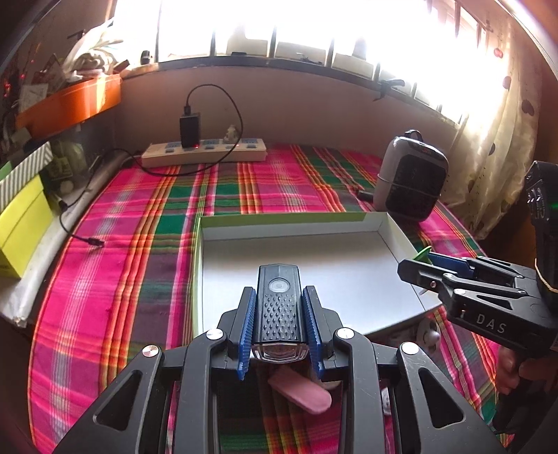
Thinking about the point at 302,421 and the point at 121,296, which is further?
the point at 121,296

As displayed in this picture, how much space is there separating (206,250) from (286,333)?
0.506 ft

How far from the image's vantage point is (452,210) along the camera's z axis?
58.7 centimetres

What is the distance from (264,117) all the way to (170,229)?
36.2 centimetres

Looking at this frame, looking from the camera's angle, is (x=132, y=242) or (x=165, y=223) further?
(x=165, y=223)

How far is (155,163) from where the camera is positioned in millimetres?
351

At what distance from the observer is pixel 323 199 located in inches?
12.96

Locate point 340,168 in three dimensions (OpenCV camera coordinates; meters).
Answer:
(0.134, -0.148, 0.436)

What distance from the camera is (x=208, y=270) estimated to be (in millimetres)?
204

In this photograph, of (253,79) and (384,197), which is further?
(253,79)

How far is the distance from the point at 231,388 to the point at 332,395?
7.9 cm

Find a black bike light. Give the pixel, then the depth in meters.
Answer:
(279,310), 0.107 meters

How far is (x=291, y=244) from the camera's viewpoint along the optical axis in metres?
0.245

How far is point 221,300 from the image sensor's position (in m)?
0.183

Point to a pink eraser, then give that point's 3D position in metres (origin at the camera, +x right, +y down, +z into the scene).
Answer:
(301, 389), at (0.016, 0.103, 0.119)

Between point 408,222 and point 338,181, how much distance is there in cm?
15.2

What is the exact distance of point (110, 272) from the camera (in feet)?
0.598

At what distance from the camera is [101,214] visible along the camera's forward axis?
24.1 cm

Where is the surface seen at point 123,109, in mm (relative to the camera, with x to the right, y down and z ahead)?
(-370, -305, 345)
